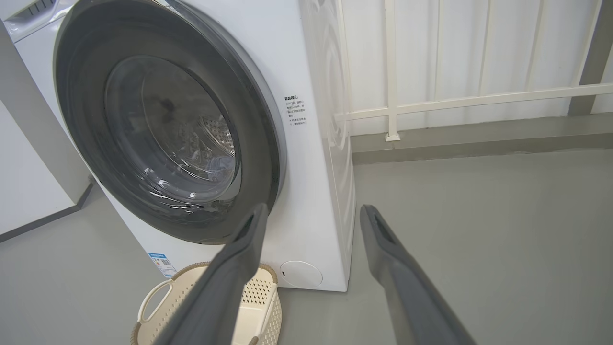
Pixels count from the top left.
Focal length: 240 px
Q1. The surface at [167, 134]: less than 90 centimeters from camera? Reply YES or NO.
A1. YES

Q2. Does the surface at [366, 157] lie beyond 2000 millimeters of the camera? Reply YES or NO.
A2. NO

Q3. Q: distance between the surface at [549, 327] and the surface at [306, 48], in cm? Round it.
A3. ~65 centimeters

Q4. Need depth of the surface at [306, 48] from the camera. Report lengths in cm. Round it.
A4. ~32 centimeters

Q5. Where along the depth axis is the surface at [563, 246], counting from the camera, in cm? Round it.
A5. ~54 centimeters

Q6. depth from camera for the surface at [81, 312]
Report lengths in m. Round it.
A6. ~0.65 meters

